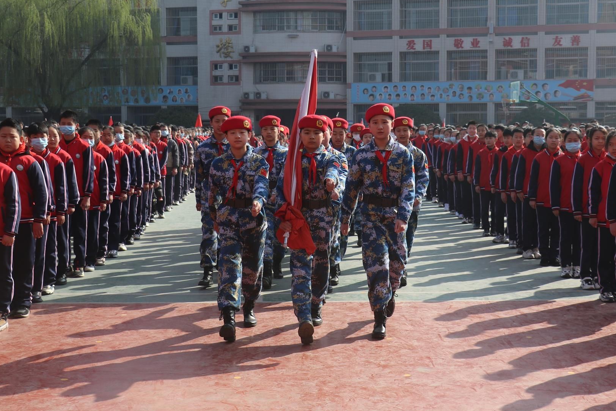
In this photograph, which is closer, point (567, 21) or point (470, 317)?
point (470, 317)

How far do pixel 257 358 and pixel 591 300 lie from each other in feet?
13.1

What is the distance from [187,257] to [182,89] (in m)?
40.6

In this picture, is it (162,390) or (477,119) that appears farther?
(477,119)

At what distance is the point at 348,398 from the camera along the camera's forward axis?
16.3 ft

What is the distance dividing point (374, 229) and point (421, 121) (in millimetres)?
36189

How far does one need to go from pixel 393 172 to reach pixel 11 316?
13.0 feet

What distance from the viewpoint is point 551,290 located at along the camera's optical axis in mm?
8496

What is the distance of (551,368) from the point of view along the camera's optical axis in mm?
5568

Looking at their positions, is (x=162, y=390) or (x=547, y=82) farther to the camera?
(x=547, y=82)

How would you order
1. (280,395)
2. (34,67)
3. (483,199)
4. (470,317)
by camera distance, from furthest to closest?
(34,67) → (483,199) → (470,317) → (280,395)

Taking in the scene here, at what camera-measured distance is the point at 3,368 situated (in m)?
5.73

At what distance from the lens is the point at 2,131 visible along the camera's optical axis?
24.1ft

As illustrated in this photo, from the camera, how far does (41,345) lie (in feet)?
20.9

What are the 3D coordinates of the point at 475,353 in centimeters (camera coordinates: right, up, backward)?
(137, -121, -601)

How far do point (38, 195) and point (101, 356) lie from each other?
2.14 meters

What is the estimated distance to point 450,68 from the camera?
150ft

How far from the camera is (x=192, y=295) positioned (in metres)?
8.42

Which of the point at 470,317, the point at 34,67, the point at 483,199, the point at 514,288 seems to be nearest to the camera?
the point at 470,317

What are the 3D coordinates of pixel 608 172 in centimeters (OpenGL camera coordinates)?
(327, 36, -792)

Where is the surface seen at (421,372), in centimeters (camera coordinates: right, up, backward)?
(85, -125, -551)

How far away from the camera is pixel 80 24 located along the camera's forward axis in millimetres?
33371

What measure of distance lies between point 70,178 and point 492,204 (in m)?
7.53
